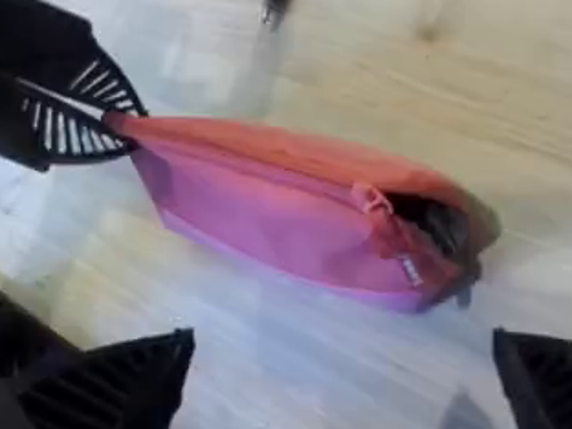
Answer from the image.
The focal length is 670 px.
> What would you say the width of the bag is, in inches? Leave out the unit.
3.1
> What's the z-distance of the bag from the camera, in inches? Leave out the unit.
13.1
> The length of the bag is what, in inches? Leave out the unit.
8.0
